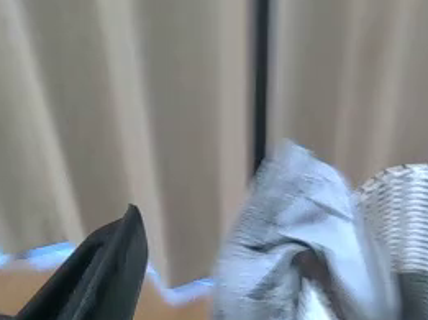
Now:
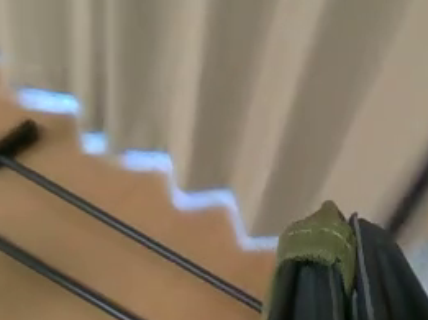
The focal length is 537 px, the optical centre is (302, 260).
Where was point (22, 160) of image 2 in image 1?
out of view
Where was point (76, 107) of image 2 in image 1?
out of view
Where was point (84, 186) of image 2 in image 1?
out of view
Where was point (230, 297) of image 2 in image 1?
out of view
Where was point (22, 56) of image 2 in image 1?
out of view
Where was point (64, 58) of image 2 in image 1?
out of view
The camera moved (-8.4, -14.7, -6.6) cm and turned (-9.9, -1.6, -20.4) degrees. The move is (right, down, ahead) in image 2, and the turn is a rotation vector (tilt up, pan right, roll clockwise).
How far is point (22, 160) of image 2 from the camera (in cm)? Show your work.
In image 1: out of view, so can't triangulate
Depth by eye ≈ 101.5 cm
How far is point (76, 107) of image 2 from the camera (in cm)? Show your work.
In image 1: out of view, so can't triangulate
Depth by eye ≈ 108.9 cm
